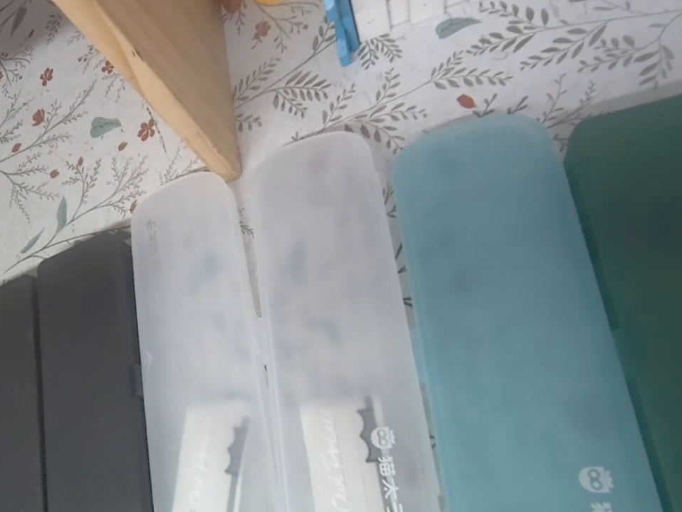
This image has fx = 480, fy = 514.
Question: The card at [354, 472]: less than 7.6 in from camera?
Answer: no

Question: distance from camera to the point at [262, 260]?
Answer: 11.5 in

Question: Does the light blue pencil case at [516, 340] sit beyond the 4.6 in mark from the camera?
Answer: yes

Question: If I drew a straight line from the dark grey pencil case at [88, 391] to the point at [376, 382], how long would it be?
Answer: 7.1 in

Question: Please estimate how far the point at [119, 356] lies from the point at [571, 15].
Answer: 12.4 in

